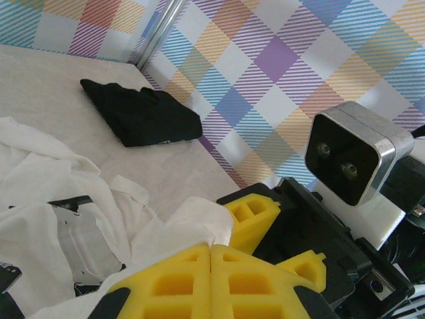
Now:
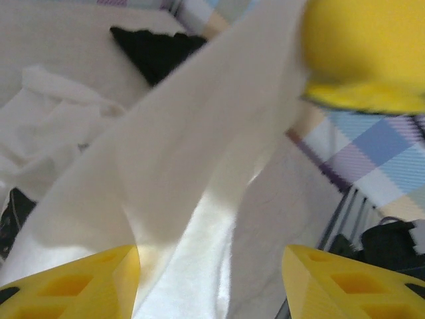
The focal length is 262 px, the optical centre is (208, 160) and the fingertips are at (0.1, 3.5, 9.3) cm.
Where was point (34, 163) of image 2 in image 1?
[5, 223]
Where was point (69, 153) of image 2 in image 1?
[44, 215]
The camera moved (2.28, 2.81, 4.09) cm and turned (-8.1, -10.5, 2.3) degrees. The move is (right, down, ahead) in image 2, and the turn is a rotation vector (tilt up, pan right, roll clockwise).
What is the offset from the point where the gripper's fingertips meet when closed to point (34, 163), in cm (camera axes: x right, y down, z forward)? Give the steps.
Same point in image 1: (5, 223)
Lens distortion: small
Without the rotation = (5, 223) rotated by (8.1, 10.5, -2.3) degrees = (78, 186)
Disparity in x = 78 - 34 = 44 px
Pixels from centre = 78 - 208 = -130 px
Depth = (focal length * move right - pixels from centre * move ahead) / disparity = (262 * 2.28 - (-130) * 4.09) / 44 = (597.36 - (-531.7)) / 44 = 1129.06 / 44 = 25.7 cm
Right of the camera ≈ -17.4 cm
Down from the camera ≈ 0.3 cm
Offset = (right, down, depth) - fingertips = (-17.4, 0.3, 25.7) - (0.1, 3.5, 9.3) = (-17.5, -3.2, 16.4) cm
Between the fingers? no
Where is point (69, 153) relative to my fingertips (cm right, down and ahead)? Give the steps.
Same point in image 1: (44, 215)
Lens distortion: small
Without the rotation = (44, 215) rotated by (8.1, 10.5, -2.3) degrees = (108, 179)
Disparity in x = 108 - 69 = 39 px
Pixels from centre = 108 - 208 = -100 px
Depth = (focal length * move right - pixels from centre * move ahead) / disparity = (262 * 2.28 - (-100) * 4.09) / 39 = (597.36 - (-409)) / 39 = 1006.36 / 39 = 25.8 cm
Right of the camera ≈ -13.8 cm
Down from the camera ≈ -0.7 cm
Offset = (right, down, depth) - fingertips = (-13.8, -0.7, 25.8) - (0.1, 3.5, 9.3) = (-13.9, -4.2, 16.5) cm
Between the fingers? no
